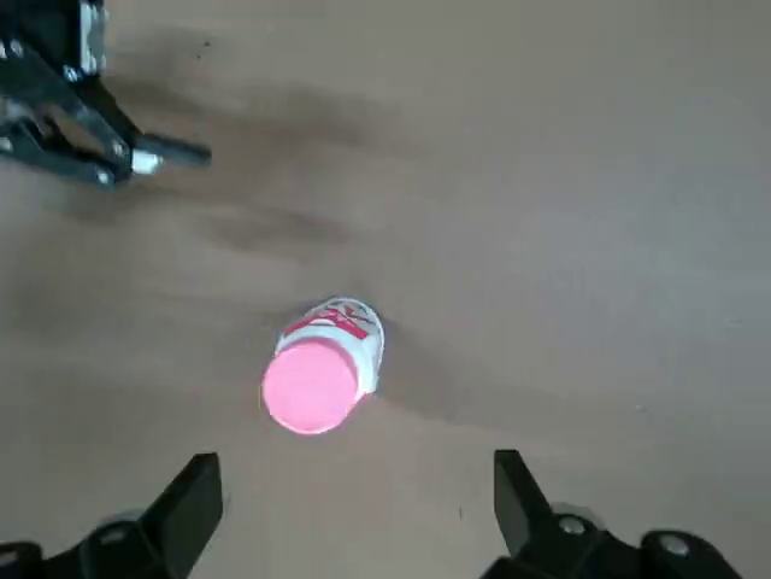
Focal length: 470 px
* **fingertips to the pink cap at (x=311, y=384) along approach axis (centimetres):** 3.4
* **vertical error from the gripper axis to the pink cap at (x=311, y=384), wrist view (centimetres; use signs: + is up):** +1.3
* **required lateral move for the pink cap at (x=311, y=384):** left
